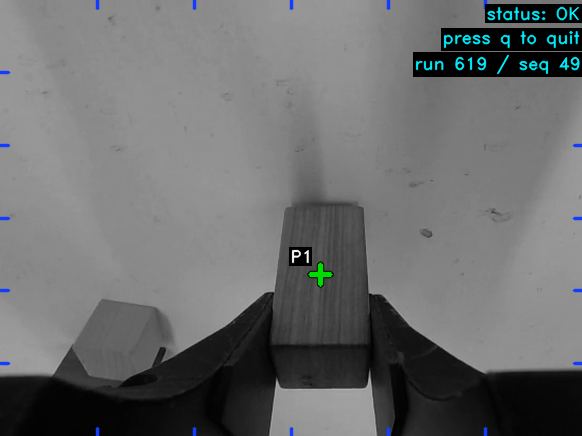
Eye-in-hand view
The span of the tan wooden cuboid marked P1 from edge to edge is 2.9 centimetres.
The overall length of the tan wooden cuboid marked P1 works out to 6.4 centimetres.
